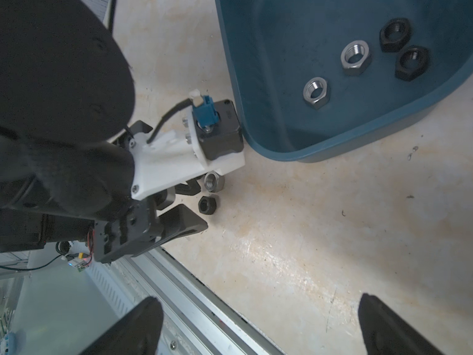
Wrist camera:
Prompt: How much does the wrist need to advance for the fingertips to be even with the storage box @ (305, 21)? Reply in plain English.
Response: The storage box @ (305, 21) is 21.2 cm ahead.

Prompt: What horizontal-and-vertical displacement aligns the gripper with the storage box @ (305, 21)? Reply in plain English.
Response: Shift 4.5 cm right and 13.2 cm up.

